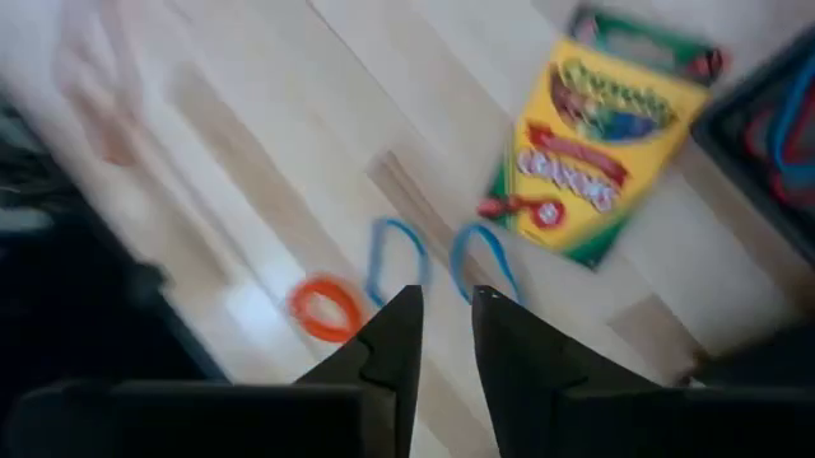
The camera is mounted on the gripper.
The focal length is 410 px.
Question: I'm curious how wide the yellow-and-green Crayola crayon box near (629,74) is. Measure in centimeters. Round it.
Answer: 7 cm.

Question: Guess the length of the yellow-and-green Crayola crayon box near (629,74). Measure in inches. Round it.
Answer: 5 in.

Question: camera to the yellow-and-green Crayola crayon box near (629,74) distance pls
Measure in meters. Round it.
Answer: 0.19 m.

